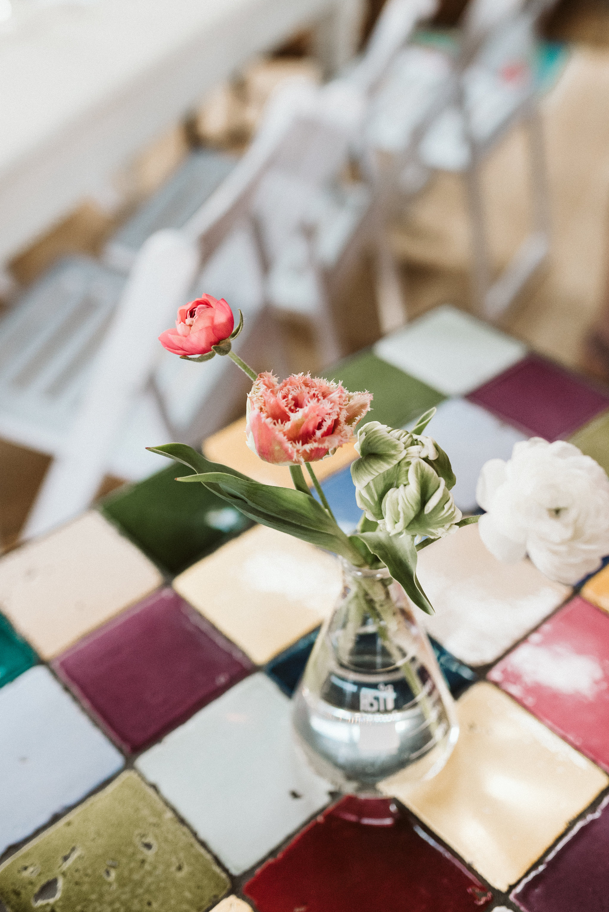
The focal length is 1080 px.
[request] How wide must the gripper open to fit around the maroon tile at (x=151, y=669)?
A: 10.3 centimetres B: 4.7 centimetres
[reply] A
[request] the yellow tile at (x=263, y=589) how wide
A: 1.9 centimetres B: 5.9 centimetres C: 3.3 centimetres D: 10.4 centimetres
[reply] D
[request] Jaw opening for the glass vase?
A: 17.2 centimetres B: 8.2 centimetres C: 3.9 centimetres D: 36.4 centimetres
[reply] B
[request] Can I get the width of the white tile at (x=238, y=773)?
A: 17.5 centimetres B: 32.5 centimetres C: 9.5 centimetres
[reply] C
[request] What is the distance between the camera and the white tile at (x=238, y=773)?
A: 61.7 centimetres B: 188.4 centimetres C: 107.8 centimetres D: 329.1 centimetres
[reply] A
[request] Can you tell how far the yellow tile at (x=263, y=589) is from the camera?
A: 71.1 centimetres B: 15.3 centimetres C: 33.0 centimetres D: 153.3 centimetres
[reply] A
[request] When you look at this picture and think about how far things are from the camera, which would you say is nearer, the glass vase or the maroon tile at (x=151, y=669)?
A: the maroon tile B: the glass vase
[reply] B
